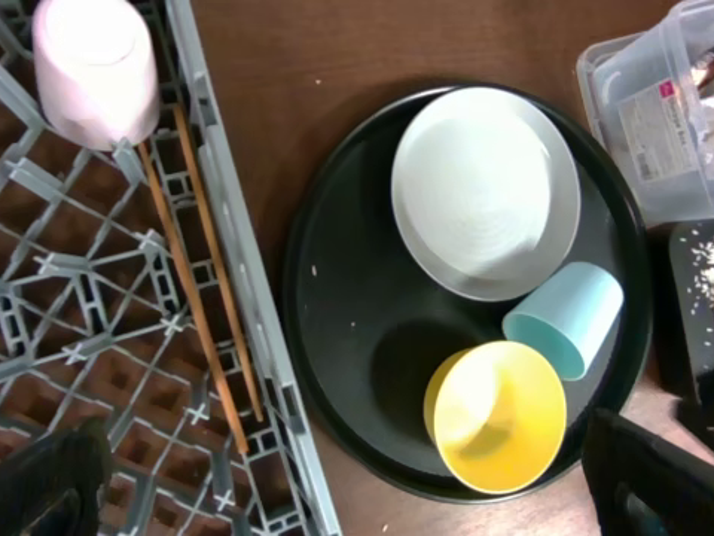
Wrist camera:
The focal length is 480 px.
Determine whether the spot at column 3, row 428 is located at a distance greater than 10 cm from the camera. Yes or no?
Yes.

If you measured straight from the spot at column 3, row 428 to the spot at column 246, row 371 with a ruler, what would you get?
15.7 cm.

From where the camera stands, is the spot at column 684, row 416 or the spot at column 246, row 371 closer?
The spot at column 684, row 416.

